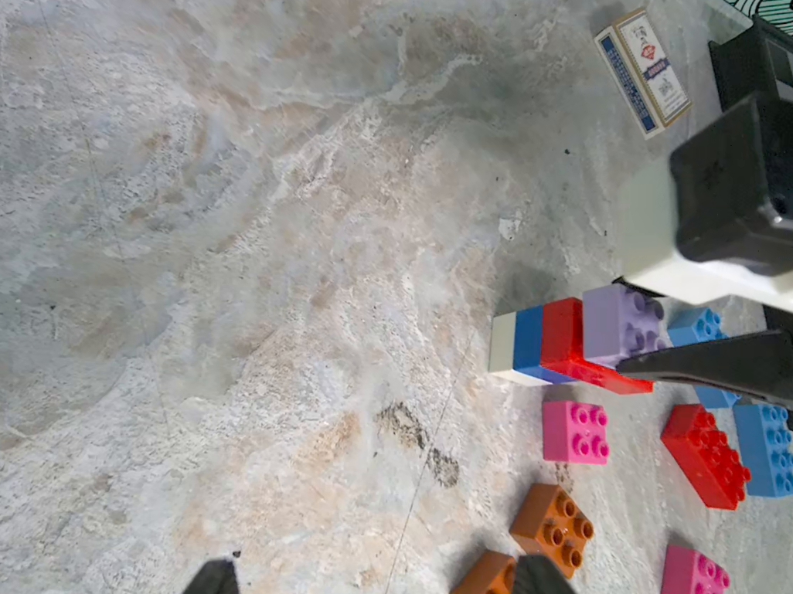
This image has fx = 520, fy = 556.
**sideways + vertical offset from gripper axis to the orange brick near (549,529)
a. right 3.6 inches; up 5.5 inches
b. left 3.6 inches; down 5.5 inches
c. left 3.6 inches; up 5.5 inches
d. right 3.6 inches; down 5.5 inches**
d

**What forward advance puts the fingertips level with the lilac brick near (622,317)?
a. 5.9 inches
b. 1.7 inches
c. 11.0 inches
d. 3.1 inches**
a

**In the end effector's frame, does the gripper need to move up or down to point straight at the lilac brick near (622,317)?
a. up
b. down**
b

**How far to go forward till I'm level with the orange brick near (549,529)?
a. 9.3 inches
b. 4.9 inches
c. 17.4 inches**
b

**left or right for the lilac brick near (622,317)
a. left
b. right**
b

